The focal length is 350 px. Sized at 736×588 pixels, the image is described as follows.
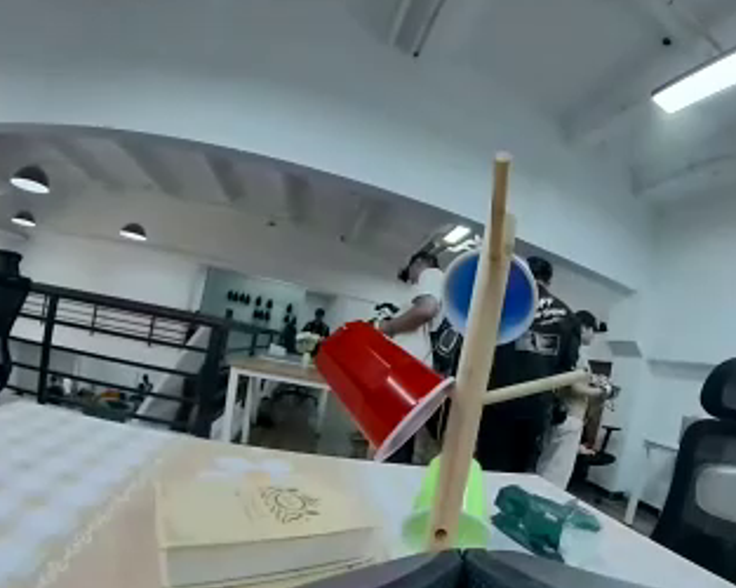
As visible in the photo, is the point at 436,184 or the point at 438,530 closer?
the point at 438,530

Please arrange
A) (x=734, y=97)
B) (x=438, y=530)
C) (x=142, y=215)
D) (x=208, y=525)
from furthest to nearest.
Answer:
(x=142, y=215), (x=734, y=97), (x=208, y=525), (x=438, y=530)

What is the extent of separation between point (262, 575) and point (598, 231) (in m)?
3.832

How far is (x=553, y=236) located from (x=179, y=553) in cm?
344.4

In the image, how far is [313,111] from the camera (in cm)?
280.9

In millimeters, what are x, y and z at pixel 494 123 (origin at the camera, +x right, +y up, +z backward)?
(1056, 1573, -3033)

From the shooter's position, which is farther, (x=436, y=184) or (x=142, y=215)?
(x=142, y=215)

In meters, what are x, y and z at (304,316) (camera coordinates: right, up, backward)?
(-0.878, -0.295, -5.043)

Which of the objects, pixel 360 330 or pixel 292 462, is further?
pixel 292 462

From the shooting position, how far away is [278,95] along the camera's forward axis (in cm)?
277.5

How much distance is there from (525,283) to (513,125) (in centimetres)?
342.5

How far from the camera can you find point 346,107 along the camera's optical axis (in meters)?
2.851

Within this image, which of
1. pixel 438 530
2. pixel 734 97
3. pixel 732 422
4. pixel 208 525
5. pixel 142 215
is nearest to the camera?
pixel 438 530

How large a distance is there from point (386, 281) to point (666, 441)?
4154 mm

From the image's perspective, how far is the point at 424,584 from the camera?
0.072 metres

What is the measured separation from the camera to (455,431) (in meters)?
0.208

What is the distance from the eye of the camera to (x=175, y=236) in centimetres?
487.4

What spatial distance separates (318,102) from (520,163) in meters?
1.774

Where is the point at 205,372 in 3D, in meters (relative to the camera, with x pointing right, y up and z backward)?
(-1.171, -0.518, -2.501)

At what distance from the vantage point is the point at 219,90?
2.710 meters

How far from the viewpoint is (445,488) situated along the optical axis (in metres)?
0.201

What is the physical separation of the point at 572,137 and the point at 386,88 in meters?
1.785

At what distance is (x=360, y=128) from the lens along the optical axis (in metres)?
2.854
